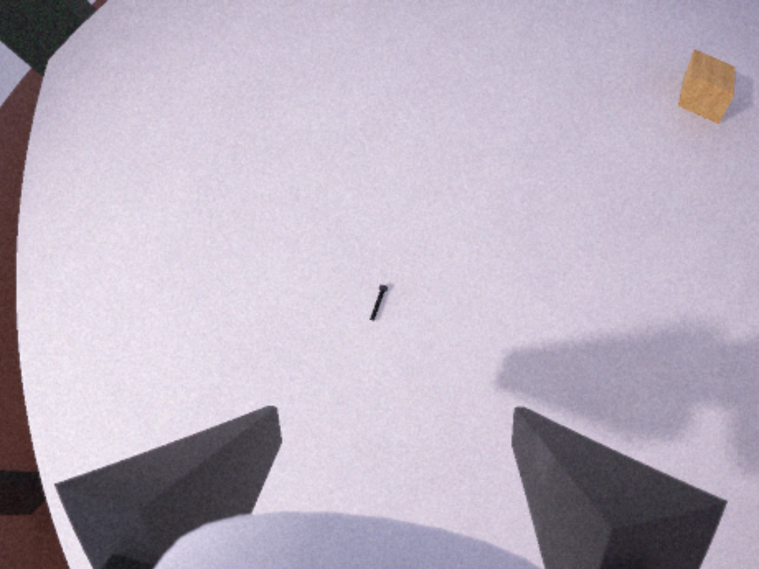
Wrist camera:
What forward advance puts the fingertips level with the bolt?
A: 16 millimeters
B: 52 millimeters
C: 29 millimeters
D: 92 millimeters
D
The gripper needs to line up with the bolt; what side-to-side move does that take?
Left: 14 millimeters.
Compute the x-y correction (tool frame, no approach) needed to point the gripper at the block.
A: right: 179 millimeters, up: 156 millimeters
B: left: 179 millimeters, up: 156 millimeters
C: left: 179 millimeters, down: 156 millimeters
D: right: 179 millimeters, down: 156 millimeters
A
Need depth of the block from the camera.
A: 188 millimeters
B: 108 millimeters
A
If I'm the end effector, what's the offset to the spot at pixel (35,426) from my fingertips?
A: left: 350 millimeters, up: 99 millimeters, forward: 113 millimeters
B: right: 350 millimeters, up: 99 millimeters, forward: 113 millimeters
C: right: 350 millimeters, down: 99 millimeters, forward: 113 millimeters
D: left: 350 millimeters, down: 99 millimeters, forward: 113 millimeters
D
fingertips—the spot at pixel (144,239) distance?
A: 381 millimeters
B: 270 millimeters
B
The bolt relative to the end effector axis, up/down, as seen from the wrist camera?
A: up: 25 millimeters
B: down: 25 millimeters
A
